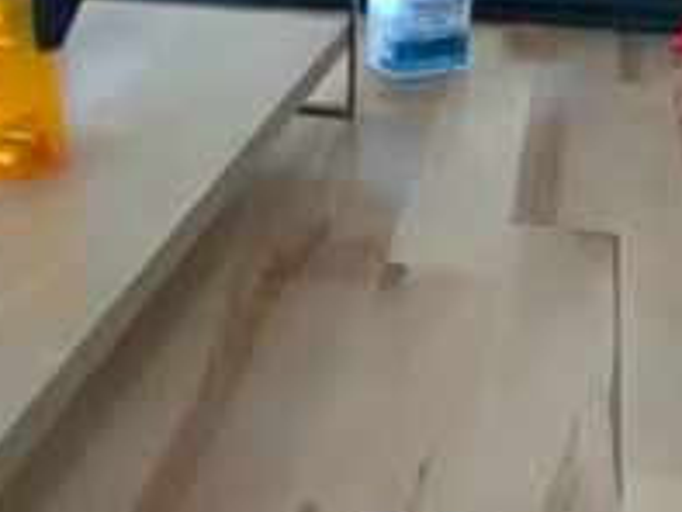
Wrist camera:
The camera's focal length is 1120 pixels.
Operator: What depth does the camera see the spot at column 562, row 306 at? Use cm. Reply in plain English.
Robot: The range from the camera to the spot at column 562, row 306 is 46.2 cm.
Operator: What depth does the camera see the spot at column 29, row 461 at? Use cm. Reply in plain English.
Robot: The range from the camera to the spot at column 29, row 461 is 37.8 cm.
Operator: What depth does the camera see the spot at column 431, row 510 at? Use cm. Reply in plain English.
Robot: The range from the camera to the spot at column 431, row 510 is 35.7 cm.
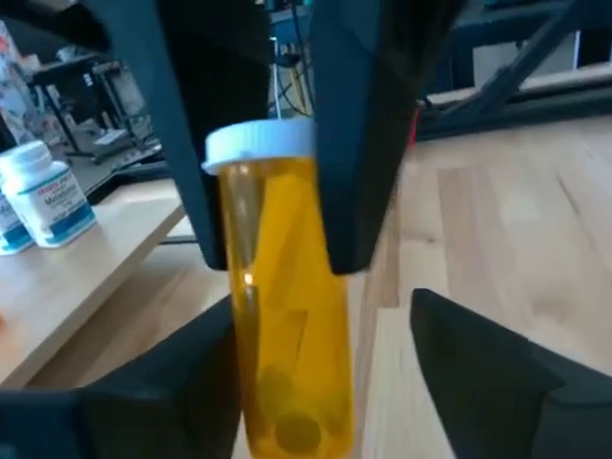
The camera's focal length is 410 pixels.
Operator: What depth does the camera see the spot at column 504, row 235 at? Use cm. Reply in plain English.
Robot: The range from the camera to the spot at column 504, row 235 is 36.7 cm.
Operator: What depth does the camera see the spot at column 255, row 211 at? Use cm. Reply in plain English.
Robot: The range from the camera to the spot at column 255, row 211 is 7.6 cm.
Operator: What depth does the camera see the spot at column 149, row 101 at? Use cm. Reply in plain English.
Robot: The range from the camera to the spot at column 149, row 101 is 8.8 cm.
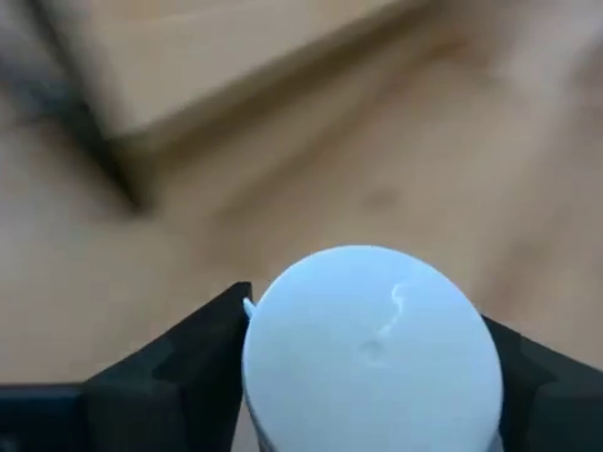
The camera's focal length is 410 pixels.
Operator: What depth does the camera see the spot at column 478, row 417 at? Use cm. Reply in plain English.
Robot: The range from the camera to the spot at column 478, row 417 is 6.3 cm.
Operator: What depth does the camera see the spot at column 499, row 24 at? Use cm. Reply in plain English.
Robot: The range from the camera to the spot at column 499, row 24 is 42.3 cm.
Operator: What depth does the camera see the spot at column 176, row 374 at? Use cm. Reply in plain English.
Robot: The range from the camera to the spot at column 176, row 374 is 6.0 cm.
